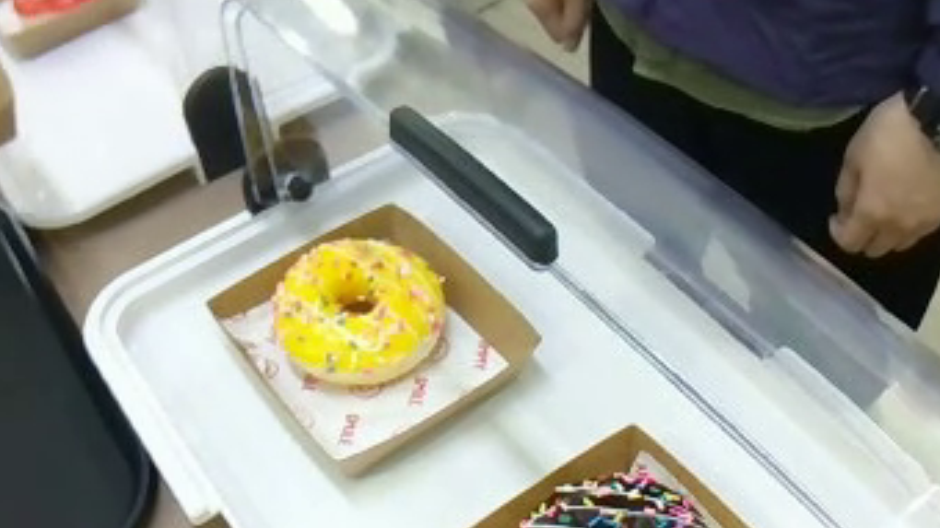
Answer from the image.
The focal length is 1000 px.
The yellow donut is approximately nine centimetres in width.
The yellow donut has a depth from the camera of fifty-five centimetres.
